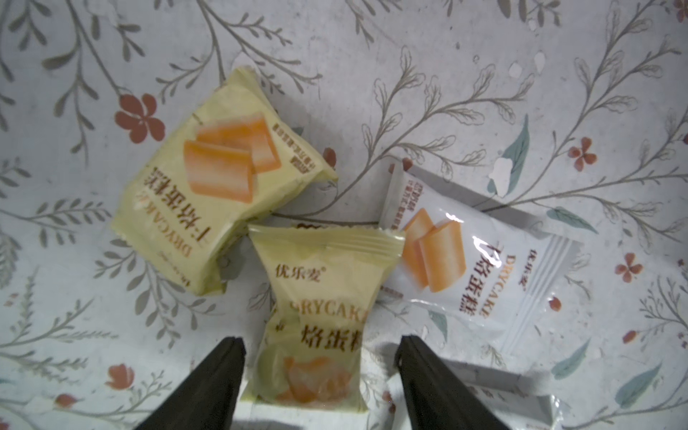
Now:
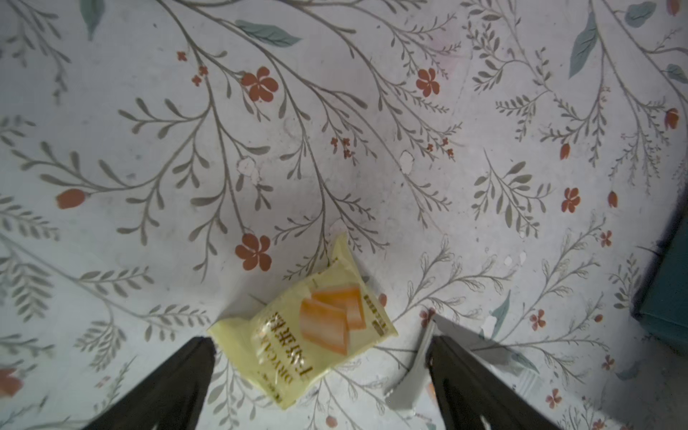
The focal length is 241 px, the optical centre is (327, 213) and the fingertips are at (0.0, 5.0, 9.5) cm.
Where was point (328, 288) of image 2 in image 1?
[218, 124]
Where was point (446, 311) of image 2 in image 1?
[429, 161]
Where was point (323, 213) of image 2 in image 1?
[216, 49]
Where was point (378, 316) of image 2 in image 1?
[297, 151]
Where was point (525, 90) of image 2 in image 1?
out of view
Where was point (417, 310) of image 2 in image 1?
[384, 164]
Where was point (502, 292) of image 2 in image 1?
[515, 120]
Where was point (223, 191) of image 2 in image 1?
[77, 43]
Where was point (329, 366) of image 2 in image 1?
[229, 220]
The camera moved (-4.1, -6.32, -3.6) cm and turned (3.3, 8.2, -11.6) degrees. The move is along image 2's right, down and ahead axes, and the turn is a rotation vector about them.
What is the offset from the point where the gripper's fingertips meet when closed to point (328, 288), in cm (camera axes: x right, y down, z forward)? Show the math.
Match in image 1: (218, 124)
Lens distortion: small
With the camera's turn undone = (218, 124) rotated by (-3.3, -8.2, 11.6) degrees = (197, 109)
Parallax in y = 109 − 288 = -179 px
Pixels from centre = 109 − 213 = -104 px
Depth = (focal length × move down − pixels from centre × move ahead) ÷ parallax = (241 × (-6.32) − (-104) × (-3.6)) ÷ (-179) = (-1523.12 − 374.4) ÷ (-179) = -1897.52 ÷ (-179) = 10.6 cm
Right of the camera ≈ 0.0 cm
Down from the camera ≈ 3.1 cm
Offset = (right, down, depth) − fingertips = (0.0, 3.1, 10.6) − (0.0, 5.0, 9.5) = (0.0, -1.9, 1.1) cm
Would closing now pinch that exact spot? no
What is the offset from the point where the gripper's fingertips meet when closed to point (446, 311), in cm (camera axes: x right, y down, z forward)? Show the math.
Match in image 1: (429, 161)
Lens distortion: small
With the camera's turn undone = (429, 161) rotated by (-3.3, -8.2, 11.6) degrees = (396, 194)
Parallax in y = 194 − 311 = -117 px
Pixels from centre = 194 − 213 = -19 px
Depth = (focal length × move down − pixels from centre × move ahead) ÷ parallax = (241 × (-6.32) − (-19) × (-3.6)) ÷ (-117) = (-1523.12 − 68.4) ÷ (-117) = -1591.52 ÷ (-117) = 13.6 cm
Right of the camera ≈ 6.8 cm
Down from the camera ≈ 5.2 cm
Offset = (right, down, depth) − fingertips = (6.8, 5.2, 13.6) − (0.0, 5.0, 9.5) = (6.8, 0.2, 4.1) cm
Would closing now pinch that exact spot? no
